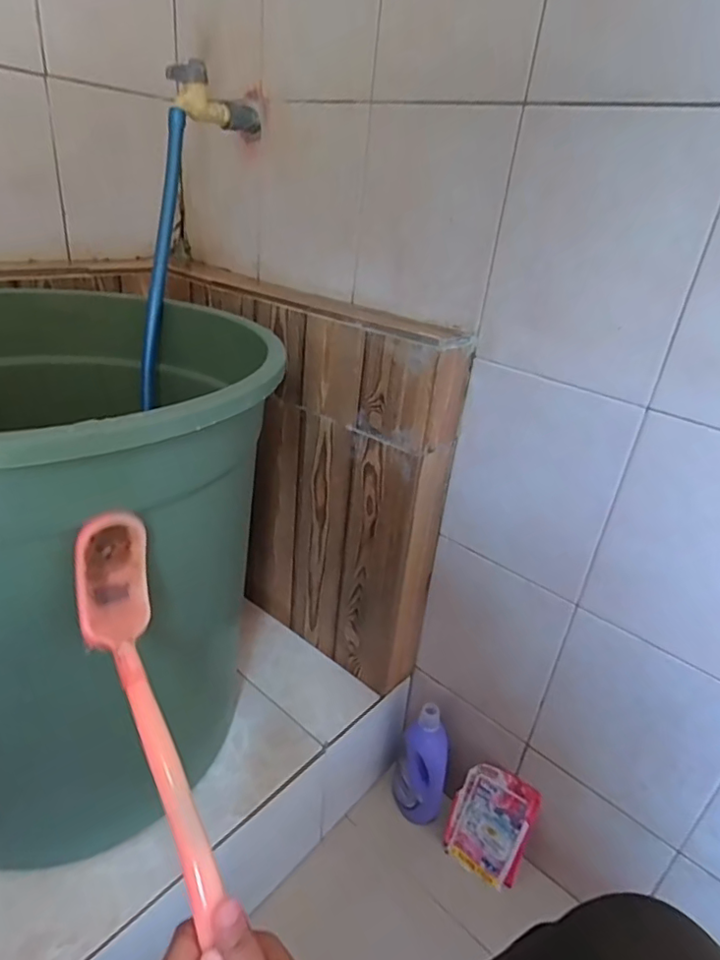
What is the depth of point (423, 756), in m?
0.811
